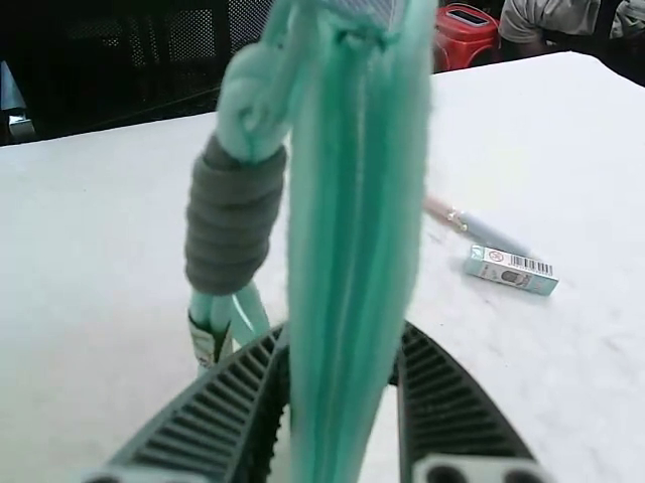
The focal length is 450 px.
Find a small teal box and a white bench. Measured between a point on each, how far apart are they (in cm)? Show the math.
Small teal box: at (511, 270), depth: about 31.5 cm
White bench: at (102, 253), depth: about 31.6 cm
Difference across the image: about 28.3 cm
Depth difference = 31.6 - 31.5 = 0.1 cm
Distance = sqrt(difference across the image^2 + depth difference^2) = sqrt(28.3^2 + 0.1^2) = 28.3 cm
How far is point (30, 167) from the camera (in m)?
0.386
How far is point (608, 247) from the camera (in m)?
0.352
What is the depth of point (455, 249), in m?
0.343
